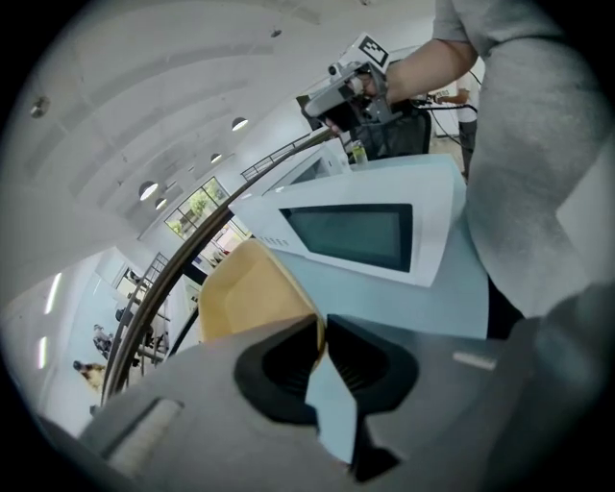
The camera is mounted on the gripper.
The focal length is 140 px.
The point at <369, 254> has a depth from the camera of eleven inches.
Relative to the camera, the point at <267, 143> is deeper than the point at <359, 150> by one hundred seventy-seven inches.
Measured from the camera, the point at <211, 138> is one hundred seventy-seven inches away.
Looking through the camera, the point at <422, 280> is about ten inches away.
